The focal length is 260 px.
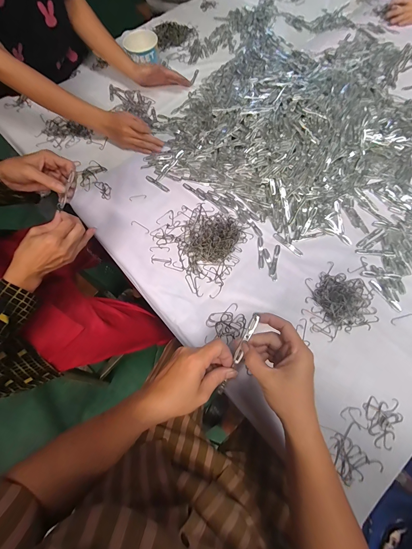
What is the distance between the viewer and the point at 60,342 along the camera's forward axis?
56.1 cm

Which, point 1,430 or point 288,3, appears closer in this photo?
point 288,3

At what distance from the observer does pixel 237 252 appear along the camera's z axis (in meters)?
0.526

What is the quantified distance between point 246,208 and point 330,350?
31.9 cm

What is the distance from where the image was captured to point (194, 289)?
1.643ft

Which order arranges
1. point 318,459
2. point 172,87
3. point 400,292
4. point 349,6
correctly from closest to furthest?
1. point 318,459
2. point 400,292
3. point 172,87
4. point 349,6

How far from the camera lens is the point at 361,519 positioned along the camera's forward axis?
35.3 centimetres

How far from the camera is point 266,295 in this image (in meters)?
0.487

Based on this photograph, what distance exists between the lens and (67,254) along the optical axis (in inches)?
16.94

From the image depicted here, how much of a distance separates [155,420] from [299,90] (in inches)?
27.87

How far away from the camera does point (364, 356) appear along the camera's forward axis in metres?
0.443

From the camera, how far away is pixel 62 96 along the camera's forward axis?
586mm

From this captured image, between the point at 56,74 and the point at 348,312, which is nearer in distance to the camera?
the point at 348,312

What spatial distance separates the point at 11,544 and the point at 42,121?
853 mm

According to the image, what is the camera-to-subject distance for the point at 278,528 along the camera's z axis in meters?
0.386

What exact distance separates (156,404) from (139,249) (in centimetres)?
31.9

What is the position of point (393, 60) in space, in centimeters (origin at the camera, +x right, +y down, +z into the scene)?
(51.8, -59.2, 72.6)

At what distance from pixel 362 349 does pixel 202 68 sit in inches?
33.16

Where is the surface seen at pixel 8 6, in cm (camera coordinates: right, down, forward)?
(-43.3, -58.7, 57.5)

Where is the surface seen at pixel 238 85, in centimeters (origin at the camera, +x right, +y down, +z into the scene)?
(8.4, -48.8, 67.6)

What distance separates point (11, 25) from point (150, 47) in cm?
31.6

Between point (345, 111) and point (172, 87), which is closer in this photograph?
point (345, 111)

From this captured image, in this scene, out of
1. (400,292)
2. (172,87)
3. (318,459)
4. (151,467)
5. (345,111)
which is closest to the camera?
(318,459)
